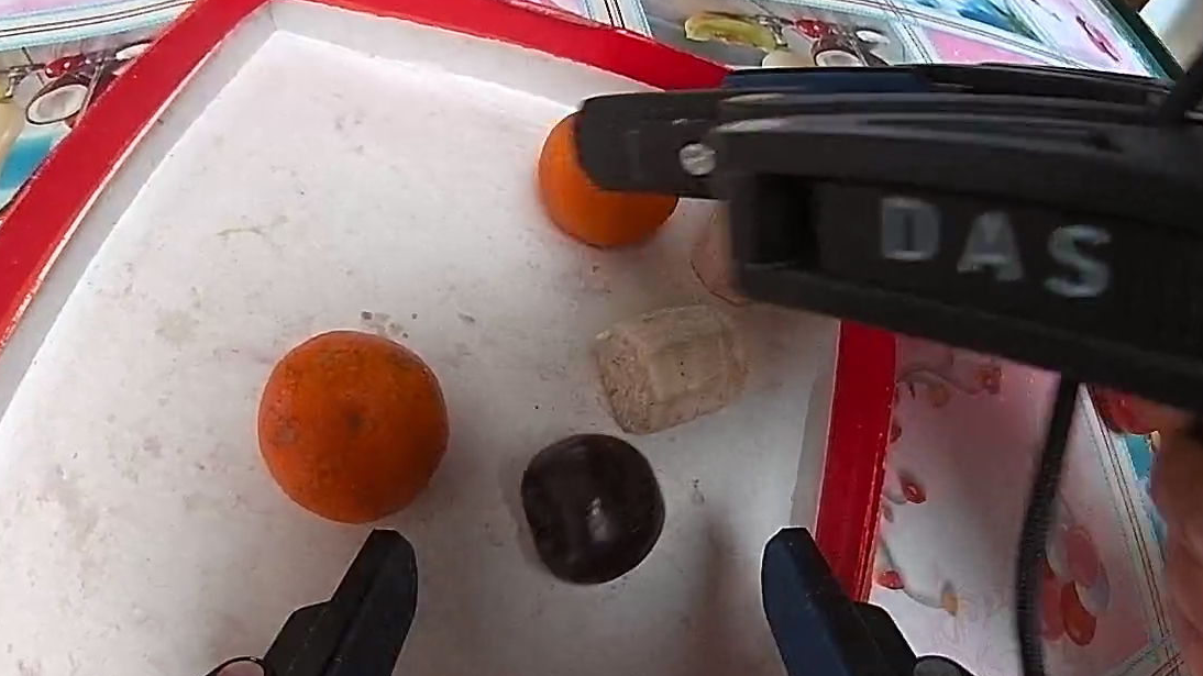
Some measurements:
Operator: Reading the image from its right edge, does the large orange at pixel <353, 425> come later than the dark plum?
Robot: yes
Operator: When shrinking the frame from the left edge only, which survives the crop longest, the dark plum or the large orange at pixel <353, 425>?
Robot: the dark plum
Operator: Compared with the spot now at the image centre, does the red-rimmed white tray at pixel <73, 217> slip out of the picture later or earlier when the camera turns right?
Robot: earlier
